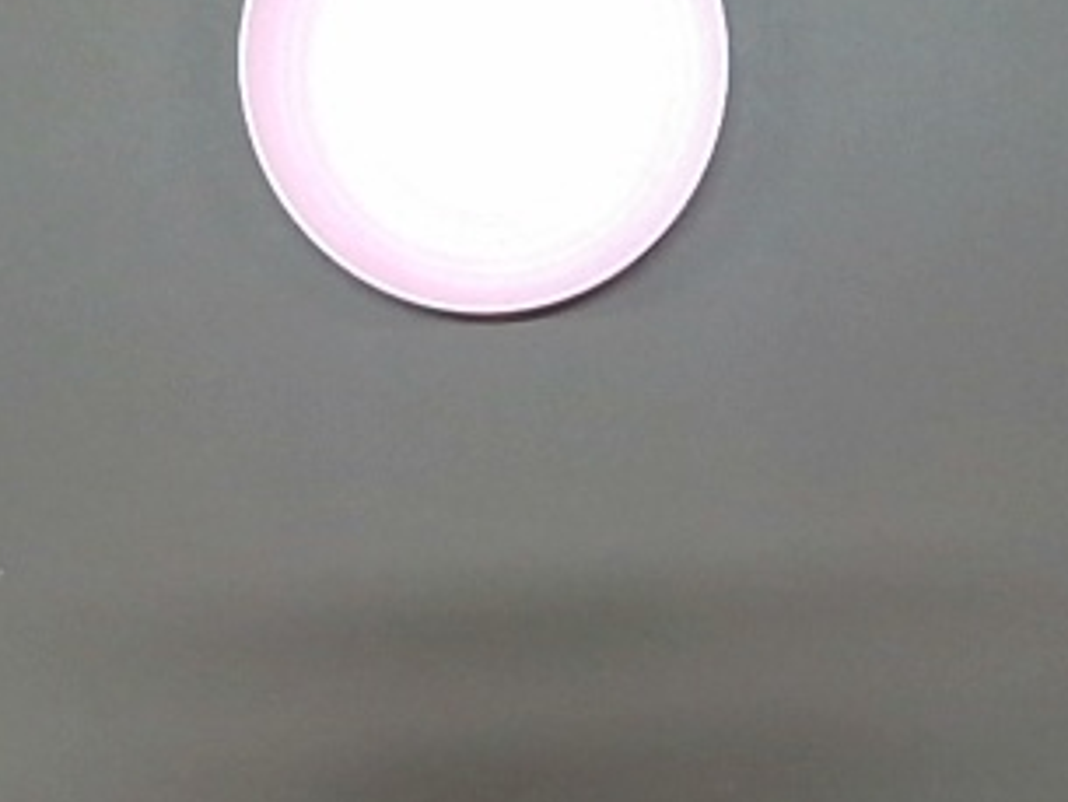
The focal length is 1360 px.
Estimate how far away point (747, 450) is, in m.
0.58
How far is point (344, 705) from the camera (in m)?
0.60
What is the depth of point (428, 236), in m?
0.56
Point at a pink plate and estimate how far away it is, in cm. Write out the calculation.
Pixel: (481, 50)
Edges: (239, 61), (726, 61)
Size in pixels = 726 - 239 = 487 px
Real size ≈ 19.6 cm
Depth = focal length · real size / size in pixels = 1360 · 19.6 / 487 = 54.7 cm
